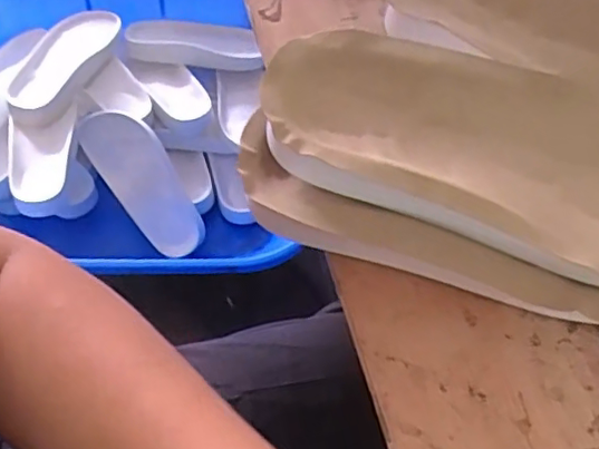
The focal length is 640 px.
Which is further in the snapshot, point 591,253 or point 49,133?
point 49,133

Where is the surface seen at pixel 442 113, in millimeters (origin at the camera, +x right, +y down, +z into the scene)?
(77, -61, 347)

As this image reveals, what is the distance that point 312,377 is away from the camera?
0.50 m

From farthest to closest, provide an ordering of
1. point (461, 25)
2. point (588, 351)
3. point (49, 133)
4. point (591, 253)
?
point (49, 133), point (461, 25), point (588, 351), point (591, 253)

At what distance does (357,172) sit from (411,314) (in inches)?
3.53

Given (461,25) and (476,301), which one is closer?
(476,301)

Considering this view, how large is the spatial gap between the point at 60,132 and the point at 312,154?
668mm

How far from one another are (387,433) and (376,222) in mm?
106

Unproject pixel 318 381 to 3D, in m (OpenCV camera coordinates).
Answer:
(0.014, 0.120, 0.498)

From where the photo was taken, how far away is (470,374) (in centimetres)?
33.7

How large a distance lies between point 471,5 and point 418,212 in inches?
7.18

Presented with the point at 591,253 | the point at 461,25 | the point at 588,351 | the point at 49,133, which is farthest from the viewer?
the point at 49,133

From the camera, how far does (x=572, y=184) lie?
0.34 meters

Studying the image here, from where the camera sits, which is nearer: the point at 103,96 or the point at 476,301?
the point at 476,301

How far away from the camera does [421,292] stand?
0.36 metres

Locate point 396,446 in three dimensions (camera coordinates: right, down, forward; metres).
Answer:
(0.047, 0.109, 0.321)

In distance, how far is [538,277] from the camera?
333 millimetres

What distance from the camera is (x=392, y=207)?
0.33m

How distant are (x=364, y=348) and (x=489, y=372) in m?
0.07

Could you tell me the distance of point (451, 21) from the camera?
41.7 centimetres

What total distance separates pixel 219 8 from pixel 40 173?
0.41m

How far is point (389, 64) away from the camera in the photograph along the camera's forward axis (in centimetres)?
34.7

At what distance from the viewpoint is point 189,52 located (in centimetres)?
98.6
